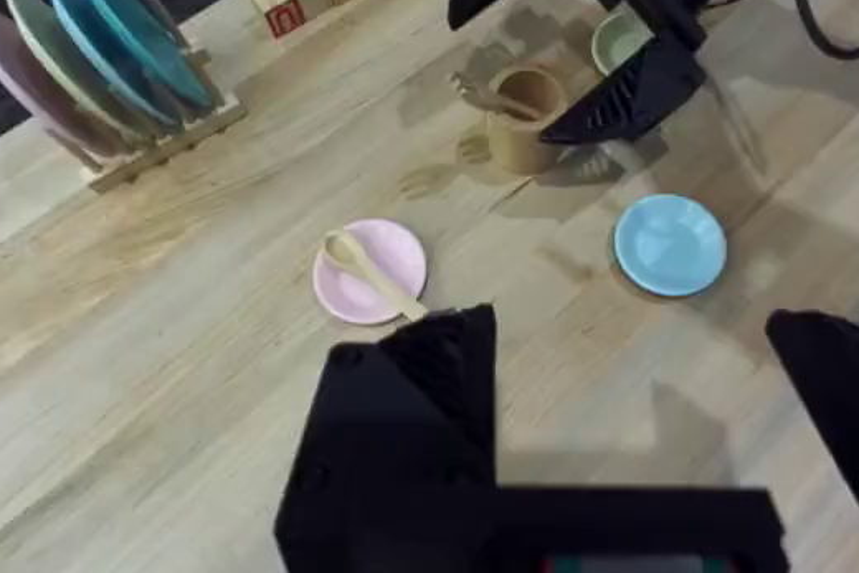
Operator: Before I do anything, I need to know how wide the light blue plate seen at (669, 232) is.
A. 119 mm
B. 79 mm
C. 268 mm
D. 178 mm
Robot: B
